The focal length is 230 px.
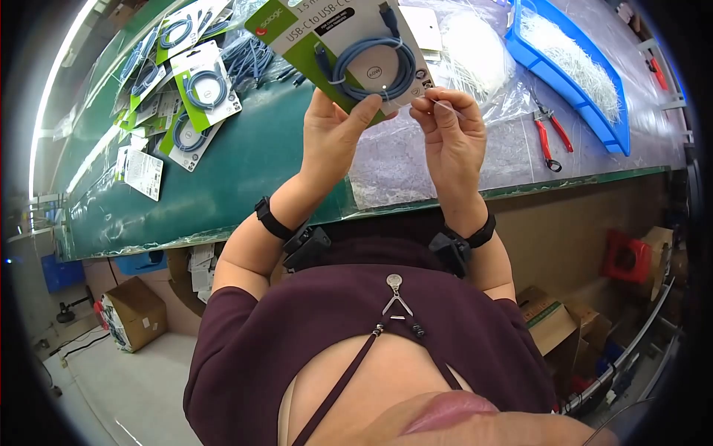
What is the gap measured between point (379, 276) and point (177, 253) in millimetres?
966

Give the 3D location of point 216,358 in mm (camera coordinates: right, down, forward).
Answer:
(-112, 114, 133)

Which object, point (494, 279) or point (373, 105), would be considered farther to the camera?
point (494, 279)

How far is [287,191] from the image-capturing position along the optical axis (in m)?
0.252

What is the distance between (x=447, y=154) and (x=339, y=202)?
0.193 metres

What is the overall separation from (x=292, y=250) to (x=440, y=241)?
0.627 feet

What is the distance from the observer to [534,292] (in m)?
1.030

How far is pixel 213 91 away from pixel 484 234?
19.73 inches

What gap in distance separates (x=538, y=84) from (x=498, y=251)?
37.0 centimetres

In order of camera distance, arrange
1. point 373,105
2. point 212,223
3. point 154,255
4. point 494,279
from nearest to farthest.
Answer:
point 373,105 < point 494,279 < point 212,223 < point 154,255

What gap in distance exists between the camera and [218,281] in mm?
269

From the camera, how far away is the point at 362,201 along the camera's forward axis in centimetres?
35.7

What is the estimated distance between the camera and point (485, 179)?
332 millimetres

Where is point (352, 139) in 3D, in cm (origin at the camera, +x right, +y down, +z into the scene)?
(-0.3, -7.5, 21.1)

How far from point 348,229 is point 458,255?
0.199m

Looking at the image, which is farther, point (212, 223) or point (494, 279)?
point (212, 223)

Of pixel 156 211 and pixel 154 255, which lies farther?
pixel 154 255

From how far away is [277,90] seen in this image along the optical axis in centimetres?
34.9

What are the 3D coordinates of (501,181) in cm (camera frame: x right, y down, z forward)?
(24.9, -6.2, 32.7)

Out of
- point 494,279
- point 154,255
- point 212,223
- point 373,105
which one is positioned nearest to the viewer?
point 373,105

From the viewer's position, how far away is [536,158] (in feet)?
1.043

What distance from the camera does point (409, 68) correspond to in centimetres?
17.5

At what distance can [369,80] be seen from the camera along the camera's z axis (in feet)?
0.627
